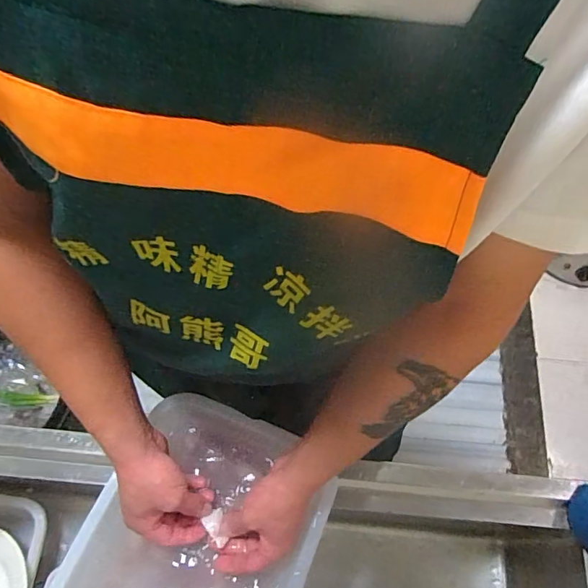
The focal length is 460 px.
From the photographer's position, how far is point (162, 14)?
0.204 m

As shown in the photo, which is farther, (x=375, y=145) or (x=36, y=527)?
(x=36, y=527)

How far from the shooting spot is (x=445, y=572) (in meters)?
0.750

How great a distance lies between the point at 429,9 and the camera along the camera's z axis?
0.636 ft

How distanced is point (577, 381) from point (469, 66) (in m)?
1.552

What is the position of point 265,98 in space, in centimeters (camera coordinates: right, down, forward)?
(-1.2, -8.4, 22.5)

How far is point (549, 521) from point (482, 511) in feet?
0.303

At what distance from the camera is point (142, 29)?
209 mm

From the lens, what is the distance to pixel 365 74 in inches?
8.35

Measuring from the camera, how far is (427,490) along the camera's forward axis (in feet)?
1.948

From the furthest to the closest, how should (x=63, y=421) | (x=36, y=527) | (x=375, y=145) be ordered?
(x=63, y=421) → (x=36, y=527) → (x=375, y=145)

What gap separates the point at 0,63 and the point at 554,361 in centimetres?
163.9

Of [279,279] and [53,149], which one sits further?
[279,279]

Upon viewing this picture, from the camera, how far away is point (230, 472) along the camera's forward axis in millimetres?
569

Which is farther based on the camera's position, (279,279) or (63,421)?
(63,421)

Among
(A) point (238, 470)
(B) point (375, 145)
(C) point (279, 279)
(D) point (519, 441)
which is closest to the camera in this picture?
(B) point (375, 145)

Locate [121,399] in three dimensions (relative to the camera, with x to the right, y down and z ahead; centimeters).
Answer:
(-16.8, 10.8, 44.9)

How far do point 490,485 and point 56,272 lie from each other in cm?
58.3

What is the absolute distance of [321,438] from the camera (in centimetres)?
44.9

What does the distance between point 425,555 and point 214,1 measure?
0.861 metres

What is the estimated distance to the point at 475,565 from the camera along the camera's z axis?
74.7cm

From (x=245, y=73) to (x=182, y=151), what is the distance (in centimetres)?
4.9

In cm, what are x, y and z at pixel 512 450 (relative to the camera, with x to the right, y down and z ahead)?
(69.1, 49.9, 135.4)
